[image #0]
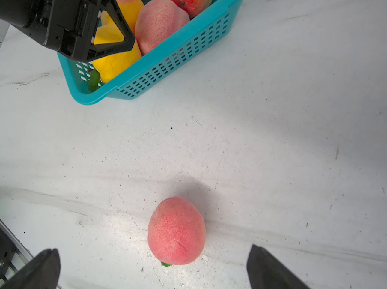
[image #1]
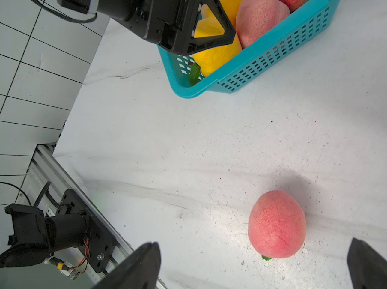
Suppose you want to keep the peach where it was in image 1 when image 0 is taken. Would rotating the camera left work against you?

no

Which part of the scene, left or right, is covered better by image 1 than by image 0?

left

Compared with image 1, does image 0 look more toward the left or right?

right

